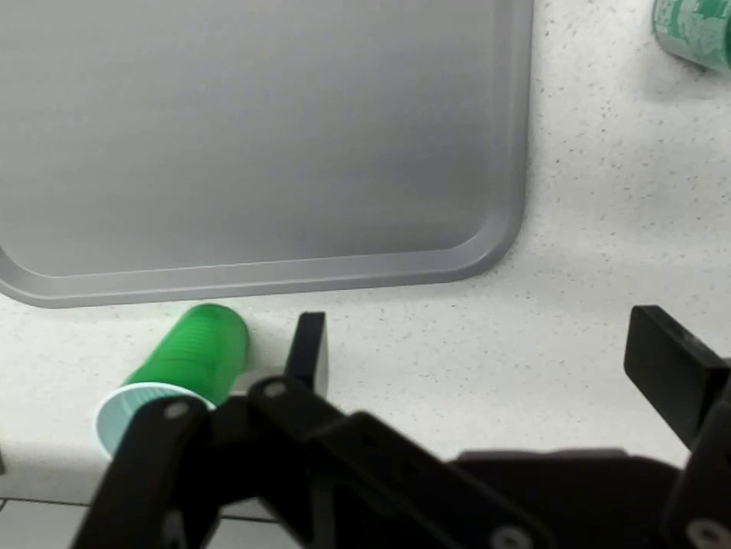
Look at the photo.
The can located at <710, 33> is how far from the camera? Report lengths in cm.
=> The can located at <710, 33> appears at a camera distance of 27.2 centimetres.
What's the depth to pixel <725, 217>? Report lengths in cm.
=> The distance from the camera to pixel <725, 217> is 39.2 centimetres.
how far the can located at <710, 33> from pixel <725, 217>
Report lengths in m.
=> The vector from the can located at <710, 33> to pixel <725, 217> has a length of 0.167 metres.
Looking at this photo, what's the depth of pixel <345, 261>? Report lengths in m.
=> The camera is separated from pixel <345, 261> by 0.423 metres.
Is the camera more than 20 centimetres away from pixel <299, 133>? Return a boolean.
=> True
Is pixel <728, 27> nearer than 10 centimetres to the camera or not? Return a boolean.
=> False
